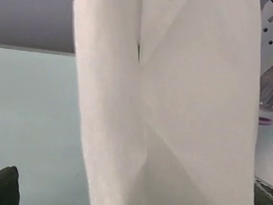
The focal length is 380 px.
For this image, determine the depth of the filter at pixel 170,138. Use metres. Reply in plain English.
It's about 0.083 metres away.
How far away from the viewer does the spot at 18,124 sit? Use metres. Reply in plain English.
It's about 0.661 metres away.
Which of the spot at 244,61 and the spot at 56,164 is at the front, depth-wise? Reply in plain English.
the spot at 244,61
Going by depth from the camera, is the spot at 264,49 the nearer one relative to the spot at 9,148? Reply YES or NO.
YES
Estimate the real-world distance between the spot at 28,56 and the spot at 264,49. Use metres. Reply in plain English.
Approximately 0.482 metres.
